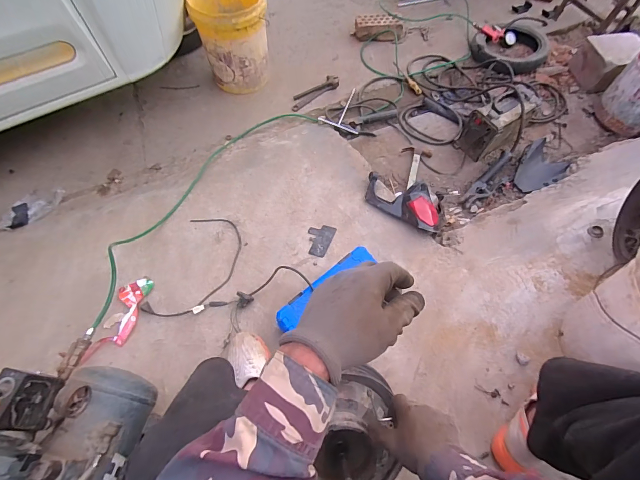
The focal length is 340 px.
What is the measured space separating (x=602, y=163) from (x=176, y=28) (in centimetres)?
160.0

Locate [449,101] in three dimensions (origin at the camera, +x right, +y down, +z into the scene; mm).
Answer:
(585, -628, 1541)

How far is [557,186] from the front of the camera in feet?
3.854

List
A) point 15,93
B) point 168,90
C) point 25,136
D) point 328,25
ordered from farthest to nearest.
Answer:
point 328,25
point 168,90
point 25,136
point 15,93

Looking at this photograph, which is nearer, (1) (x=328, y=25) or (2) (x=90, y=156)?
(2) (x=90, y=156)

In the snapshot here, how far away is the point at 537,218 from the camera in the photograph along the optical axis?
3.509 feet

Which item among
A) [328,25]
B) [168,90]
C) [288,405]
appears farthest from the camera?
[328,25]

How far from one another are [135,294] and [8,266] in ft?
1.438

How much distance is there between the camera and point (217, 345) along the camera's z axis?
2.886ft

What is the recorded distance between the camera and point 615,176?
3.653 ft

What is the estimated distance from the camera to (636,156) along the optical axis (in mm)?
1195

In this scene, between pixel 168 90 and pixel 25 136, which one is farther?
pixel 168 90

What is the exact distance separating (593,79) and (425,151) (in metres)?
0.852

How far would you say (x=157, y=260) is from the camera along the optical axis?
41.31 inches

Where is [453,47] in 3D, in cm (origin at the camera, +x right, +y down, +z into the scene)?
(65.3, -94.5, 167.0)

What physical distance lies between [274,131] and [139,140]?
21.95 inches

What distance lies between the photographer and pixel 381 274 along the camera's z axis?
0.330 meters

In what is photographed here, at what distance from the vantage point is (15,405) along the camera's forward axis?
493mm

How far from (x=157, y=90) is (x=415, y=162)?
1.191 meters

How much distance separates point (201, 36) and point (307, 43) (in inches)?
23.37

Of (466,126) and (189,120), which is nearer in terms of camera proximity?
(466,126)

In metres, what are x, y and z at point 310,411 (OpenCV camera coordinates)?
(-0.007, 0.137, 0.272)

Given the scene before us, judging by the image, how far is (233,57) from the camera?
136.3cm
